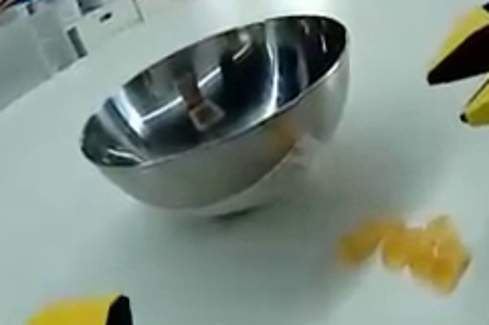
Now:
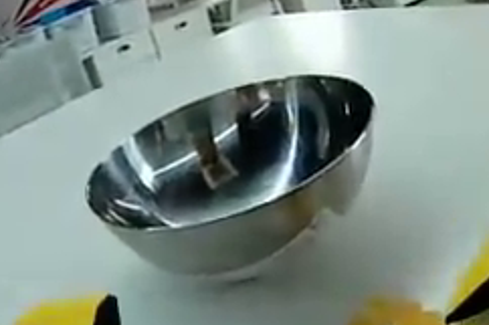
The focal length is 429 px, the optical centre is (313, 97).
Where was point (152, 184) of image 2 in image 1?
[142, 130]
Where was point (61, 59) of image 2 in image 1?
[45, 33]
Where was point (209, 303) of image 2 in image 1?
[204, 242]
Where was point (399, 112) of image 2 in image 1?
[378, 50]
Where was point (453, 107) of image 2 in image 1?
[431, 43]
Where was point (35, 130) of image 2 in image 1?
[26, 104]
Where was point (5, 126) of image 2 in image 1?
out of view
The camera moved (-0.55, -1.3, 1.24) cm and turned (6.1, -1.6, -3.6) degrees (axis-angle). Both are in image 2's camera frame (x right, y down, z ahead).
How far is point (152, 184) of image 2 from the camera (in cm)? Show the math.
In image 1: (142, 130)
Lens distortion: too large to triangulate
Estimated depth ≈ 29.9 cm
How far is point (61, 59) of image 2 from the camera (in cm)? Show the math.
In image 1: (45, 33)
Lens distortion: too large to triangulate
Estimated depth ≈ 125.2 cm
